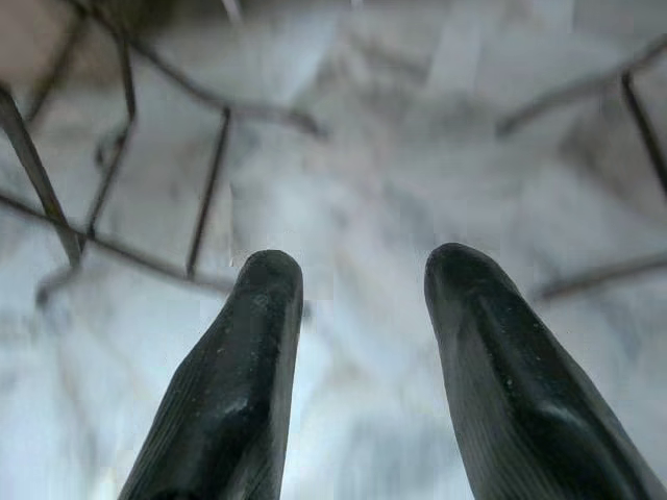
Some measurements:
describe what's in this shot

Two black gripper fingers point out over a pale, marbled surface, with thin dark wire-like frames on the left and right.

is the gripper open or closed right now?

The gripper is open.

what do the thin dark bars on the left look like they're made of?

Metal wire or rod

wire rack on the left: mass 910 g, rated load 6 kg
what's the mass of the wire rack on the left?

910 g

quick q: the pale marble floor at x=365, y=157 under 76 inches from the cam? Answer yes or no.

yes

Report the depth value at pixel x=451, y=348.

3.3 inches

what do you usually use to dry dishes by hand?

A dish towel

